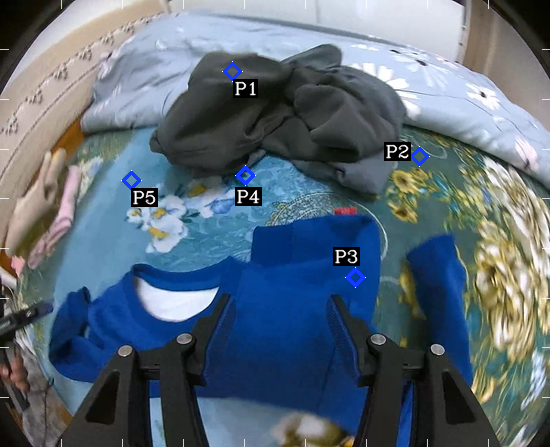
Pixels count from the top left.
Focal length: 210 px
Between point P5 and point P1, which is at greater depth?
point P5
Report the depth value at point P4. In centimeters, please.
30.6
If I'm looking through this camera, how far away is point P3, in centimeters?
18.0
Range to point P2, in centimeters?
27.9
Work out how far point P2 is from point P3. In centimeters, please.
26.4
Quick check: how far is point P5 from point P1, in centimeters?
31.1
